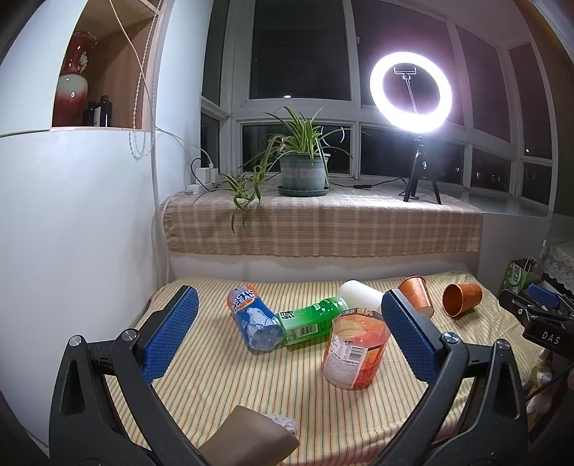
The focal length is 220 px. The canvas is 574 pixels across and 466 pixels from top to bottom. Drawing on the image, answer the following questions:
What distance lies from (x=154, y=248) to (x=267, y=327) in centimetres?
39.2

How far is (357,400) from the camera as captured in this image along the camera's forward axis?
222 millimetres

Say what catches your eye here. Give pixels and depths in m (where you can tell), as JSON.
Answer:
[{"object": "green bottle", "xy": [310, 319], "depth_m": 0.330}, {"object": "orange-labelled clear jar", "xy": [355, 349]}]

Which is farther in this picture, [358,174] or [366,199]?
[358,174]

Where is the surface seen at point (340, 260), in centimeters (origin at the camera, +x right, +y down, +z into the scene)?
(13.3, 8.4, 54.3)

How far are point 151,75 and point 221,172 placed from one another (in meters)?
0.774

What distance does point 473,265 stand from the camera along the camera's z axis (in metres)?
0.544

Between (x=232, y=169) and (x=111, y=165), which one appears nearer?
(x=111, y=165)

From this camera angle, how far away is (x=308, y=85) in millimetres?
1076

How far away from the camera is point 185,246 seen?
1.779ft

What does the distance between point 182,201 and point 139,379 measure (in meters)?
0.559

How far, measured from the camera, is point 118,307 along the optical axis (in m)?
0.347

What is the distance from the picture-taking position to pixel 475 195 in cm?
117.2

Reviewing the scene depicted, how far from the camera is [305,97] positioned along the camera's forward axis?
1.098 m

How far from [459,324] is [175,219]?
0.712 meters

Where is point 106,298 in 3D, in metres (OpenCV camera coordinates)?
(-0.364, 0.144, 0.315)

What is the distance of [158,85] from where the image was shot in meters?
0.420

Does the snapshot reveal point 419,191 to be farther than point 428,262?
Yes
